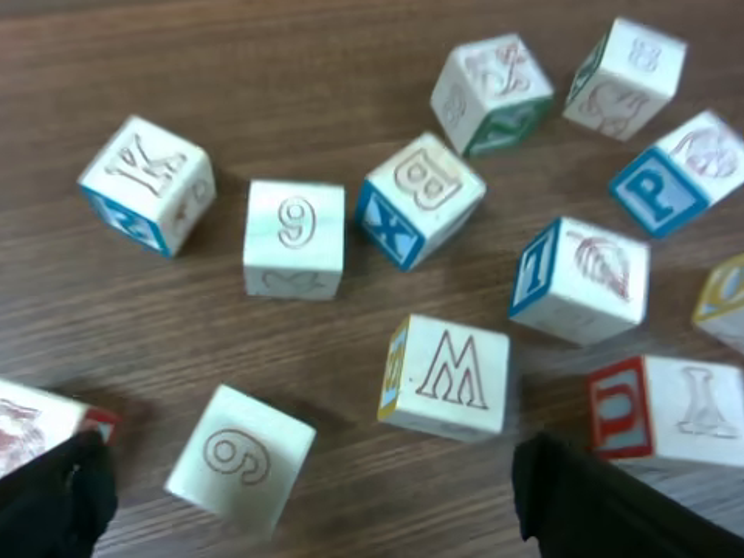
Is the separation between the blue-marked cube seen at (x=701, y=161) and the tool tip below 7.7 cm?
no
